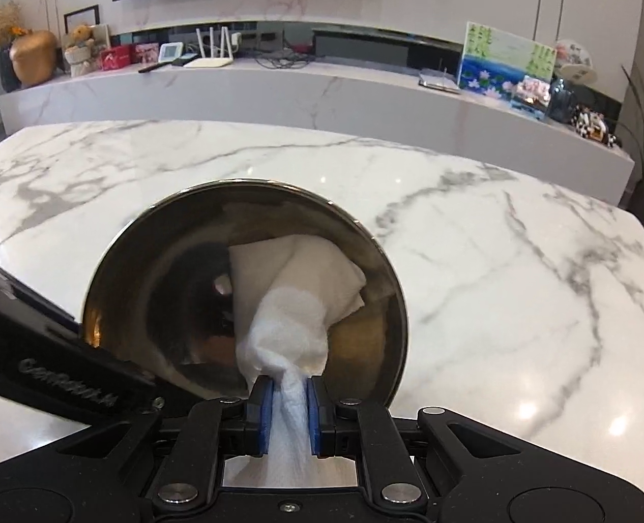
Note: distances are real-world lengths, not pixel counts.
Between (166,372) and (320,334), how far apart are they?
0.065 meters

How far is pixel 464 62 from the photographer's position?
1.315 metres

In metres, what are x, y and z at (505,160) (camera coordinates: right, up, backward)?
(0.701, 0.391, -1.297)

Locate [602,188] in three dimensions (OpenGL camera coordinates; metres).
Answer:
(1.130, 0.316, -1.209)

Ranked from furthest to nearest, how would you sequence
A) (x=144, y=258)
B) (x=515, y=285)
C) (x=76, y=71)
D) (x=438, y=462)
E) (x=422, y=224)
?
1. (x=76, y=71)
2. (x=422, y=224)
3. (x=515, y=285)
4. (x=144, y=258)
5. (x=438, y=462)

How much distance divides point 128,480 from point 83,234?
31.8 centimetres

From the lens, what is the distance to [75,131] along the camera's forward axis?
53.4 centimetres

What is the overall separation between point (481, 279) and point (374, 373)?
7.51 inches

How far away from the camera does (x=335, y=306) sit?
0.140 metres

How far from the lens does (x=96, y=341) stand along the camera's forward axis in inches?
4.63

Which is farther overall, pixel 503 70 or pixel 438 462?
pixel 503 70

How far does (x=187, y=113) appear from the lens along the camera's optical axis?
1.486m

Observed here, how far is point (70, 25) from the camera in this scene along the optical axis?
1522 millimetres

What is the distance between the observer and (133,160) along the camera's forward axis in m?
0.429

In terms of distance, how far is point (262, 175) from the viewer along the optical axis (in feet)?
1.313

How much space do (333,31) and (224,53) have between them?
48.4 cm

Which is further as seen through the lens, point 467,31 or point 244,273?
point 467,31

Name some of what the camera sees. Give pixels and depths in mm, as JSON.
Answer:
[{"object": "bunched white paper towel", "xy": [293, 301], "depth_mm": 138}]
